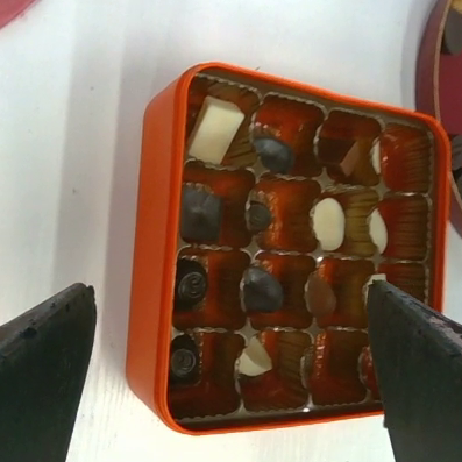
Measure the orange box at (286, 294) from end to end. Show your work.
True size ≈ 18.2 cm
Opposite edges: (277, 425), (302, 84)
Apparent size = √((302 − 277)² + (425 − 84)²) = 342 px
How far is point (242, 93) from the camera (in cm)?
26.7
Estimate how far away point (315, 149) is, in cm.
29.9
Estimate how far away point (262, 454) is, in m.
0.319
